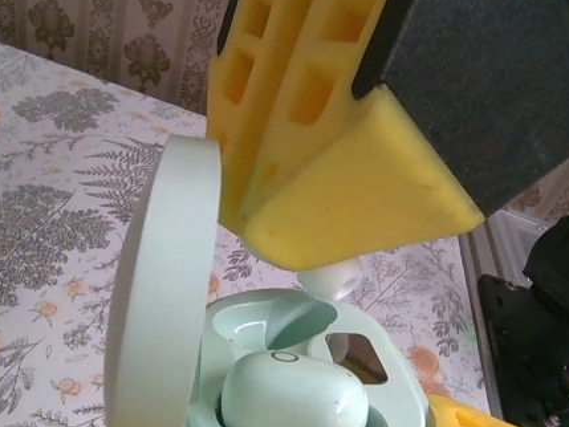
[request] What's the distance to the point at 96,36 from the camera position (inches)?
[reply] 29.0 in.
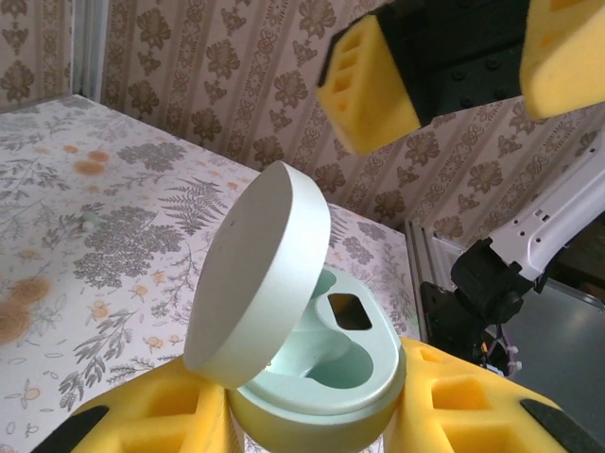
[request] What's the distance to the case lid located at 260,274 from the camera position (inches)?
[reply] 2.4 in.
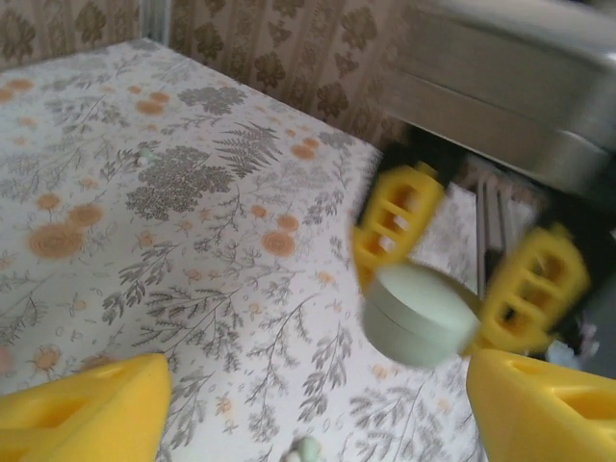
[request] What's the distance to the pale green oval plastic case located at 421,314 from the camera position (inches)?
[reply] 5.0 in.
